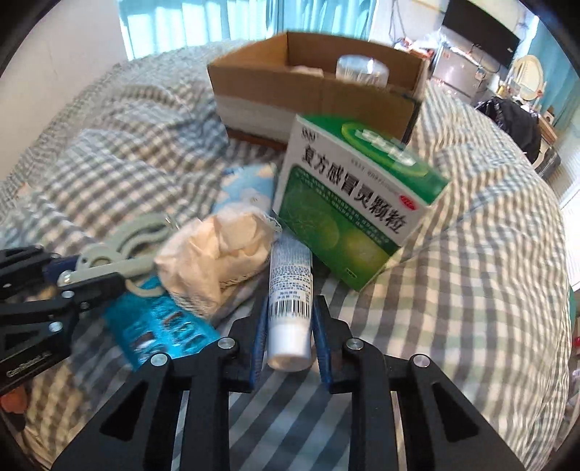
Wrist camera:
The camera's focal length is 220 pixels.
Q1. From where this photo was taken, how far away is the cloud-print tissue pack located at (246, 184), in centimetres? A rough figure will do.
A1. approx. 19 centimetres

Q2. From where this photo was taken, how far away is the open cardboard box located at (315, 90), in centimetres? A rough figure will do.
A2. approx. 15 centimetres

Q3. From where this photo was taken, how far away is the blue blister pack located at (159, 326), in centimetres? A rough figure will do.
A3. approx. 14 centimetres

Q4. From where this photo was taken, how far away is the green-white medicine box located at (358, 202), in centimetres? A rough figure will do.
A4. approx. 11 centimetres

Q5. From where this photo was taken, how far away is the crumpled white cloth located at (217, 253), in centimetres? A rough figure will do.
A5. approx. 15 centimetres

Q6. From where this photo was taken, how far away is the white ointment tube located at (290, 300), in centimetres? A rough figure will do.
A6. approx. 11 centimetres

